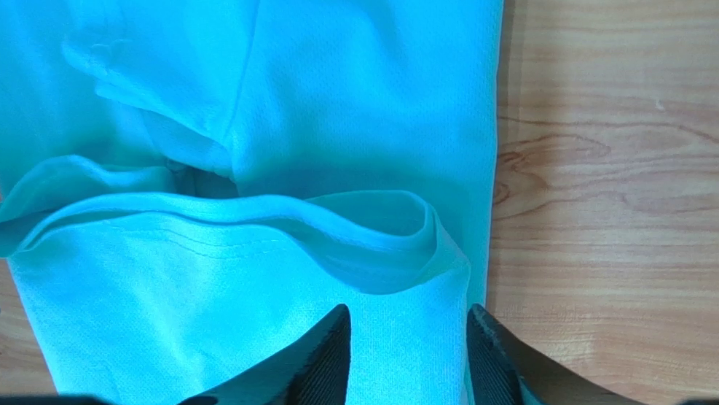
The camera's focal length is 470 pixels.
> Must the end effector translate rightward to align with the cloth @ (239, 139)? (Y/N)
N
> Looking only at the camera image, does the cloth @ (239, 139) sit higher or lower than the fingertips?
higher
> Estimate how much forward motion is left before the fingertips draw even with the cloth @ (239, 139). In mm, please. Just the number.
55
